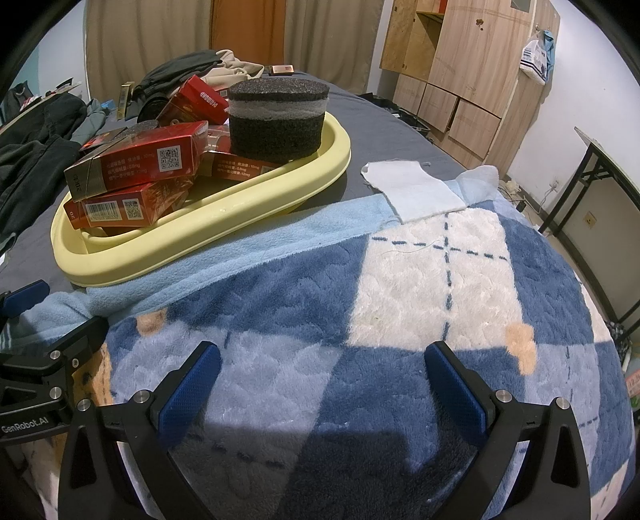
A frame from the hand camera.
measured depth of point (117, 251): 0.117 m
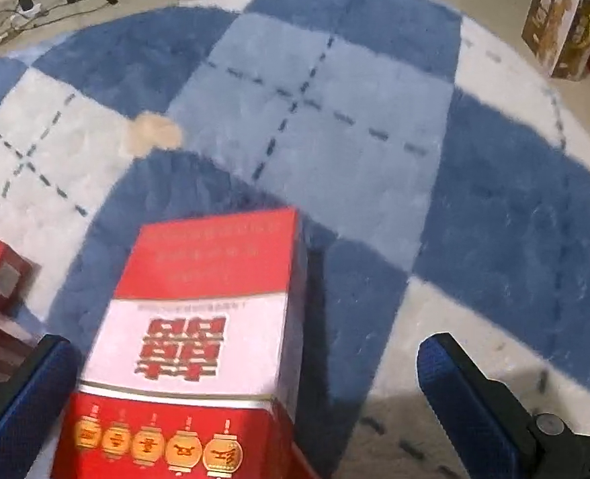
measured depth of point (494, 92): 0.203 m
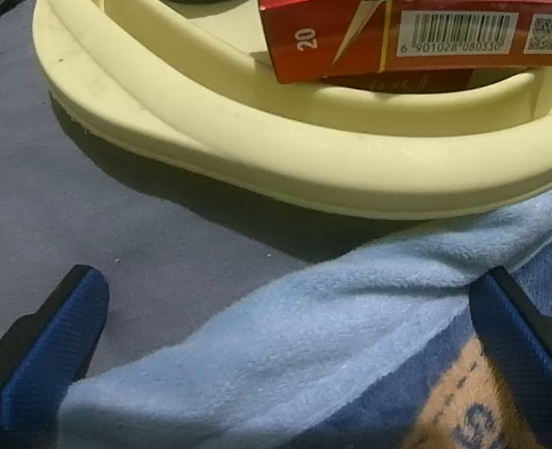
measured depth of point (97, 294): 0.105 m
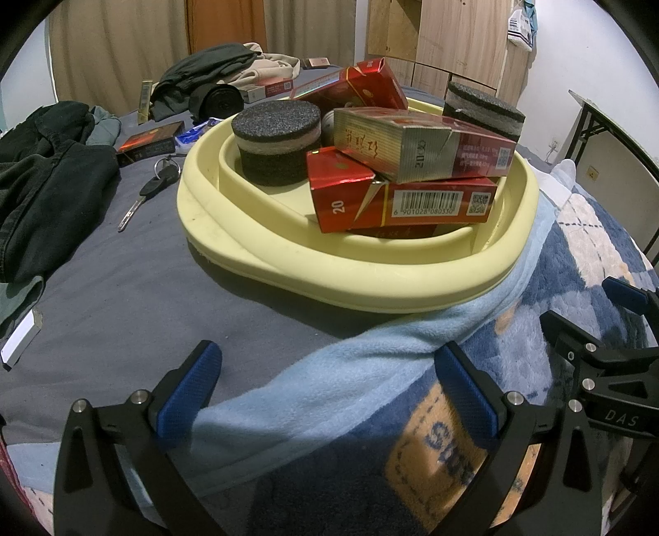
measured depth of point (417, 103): 0.219 m
